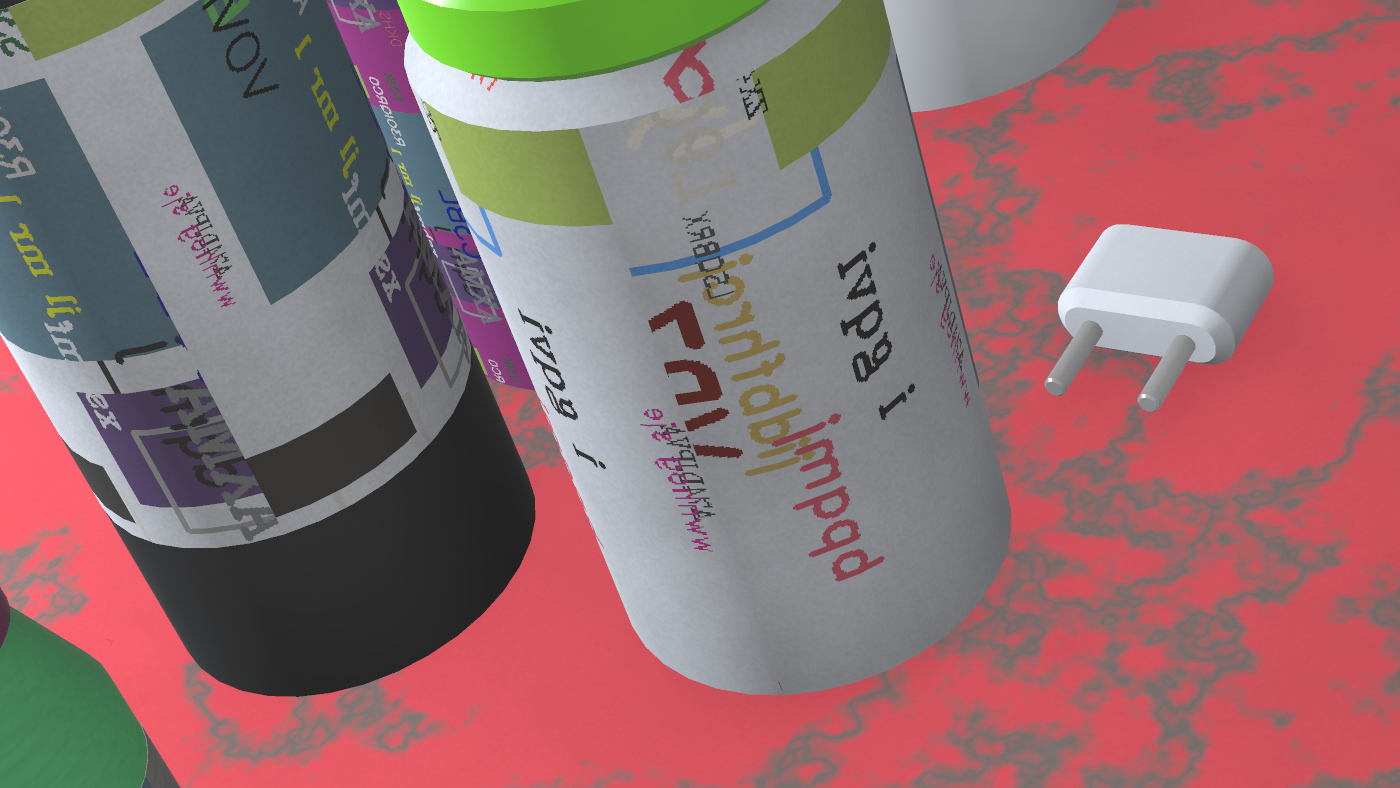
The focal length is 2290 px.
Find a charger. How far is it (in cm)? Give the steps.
Location: (1161, 302)
Edges: (1058, 302), (1244, 333)
Size in pixels = √((1244 - 1058)² + (333 - 302)²) = 189 px
Real size ≈ 3.6 cm
Distance = focal length · real size / size in pixels = 2290 · 3.6 / 189 = 43.6 cm
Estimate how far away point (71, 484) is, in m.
0.506
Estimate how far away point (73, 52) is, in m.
0.346
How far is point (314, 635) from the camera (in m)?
0.423
